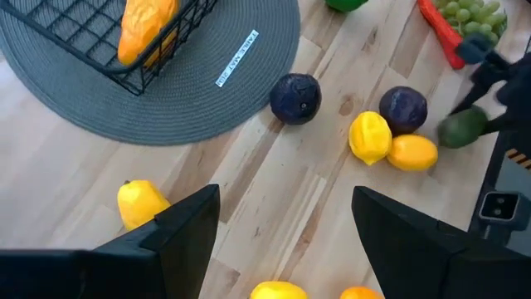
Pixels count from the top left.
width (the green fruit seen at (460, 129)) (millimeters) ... 43
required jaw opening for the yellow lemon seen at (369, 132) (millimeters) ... 56
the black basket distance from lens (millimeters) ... 315
